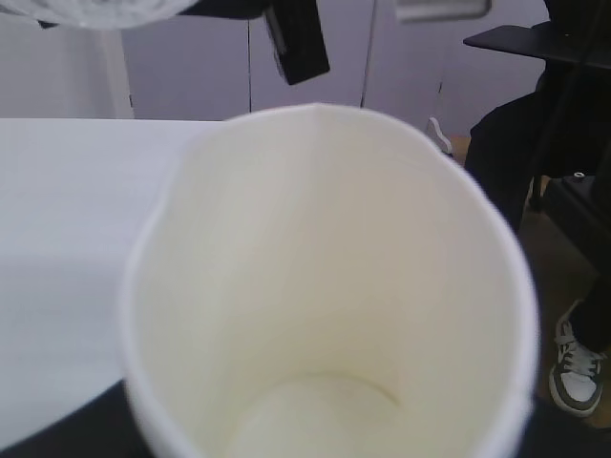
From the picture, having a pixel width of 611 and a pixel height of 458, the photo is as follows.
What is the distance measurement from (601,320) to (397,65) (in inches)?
43.21

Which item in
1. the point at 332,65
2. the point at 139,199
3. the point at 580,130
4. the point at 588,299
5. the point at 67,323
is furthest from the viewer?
the point at 332,65

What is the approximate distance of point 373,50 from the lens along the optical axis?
5.426 ft

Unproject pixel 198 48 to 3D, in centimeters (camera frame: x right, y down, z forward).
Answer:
(-31.8, -48.9, 139.7)

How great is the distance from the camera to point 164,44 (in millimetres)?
1369

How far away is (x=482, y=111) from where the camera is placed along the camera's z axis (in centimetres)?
196.6

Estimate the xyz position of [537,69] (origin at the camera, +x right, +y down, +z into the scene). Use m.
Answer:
(0.918, -0.573, 1.881)

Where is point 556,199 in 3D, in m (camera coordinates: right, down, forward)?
(0.149, -0.008, 0.281)

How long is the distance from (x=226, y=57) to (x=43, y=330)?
1.31 metres

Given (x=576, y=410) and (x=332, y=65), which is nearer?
(x=576, y=410)

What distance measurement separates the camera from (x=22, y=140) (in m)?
0.41

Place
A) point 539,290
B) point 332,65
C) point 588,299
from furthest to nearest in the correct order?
point 332,65
point 539,290
point 588,299

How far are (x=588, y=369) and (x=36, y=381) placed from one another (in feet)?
3.60

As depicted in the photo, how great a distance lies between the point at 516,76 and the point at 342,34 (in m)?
0.78

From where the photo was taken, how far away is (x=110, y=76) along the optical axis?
129.3 cm

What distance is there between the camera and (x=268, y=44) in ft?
4.74

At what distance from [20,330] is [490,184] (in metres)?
0.85

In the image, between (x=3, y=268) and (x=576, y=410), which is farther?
(x=576, y=410)

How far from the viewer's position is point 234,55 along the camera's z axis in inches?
56.51

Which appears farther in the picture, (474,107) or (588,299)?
(474,107)

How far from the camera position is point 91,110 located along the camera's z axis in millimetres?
1198

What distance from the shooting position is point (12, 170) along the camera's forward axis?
0.37 metres

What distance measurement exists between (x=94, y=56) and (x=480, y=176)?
0.96 metres
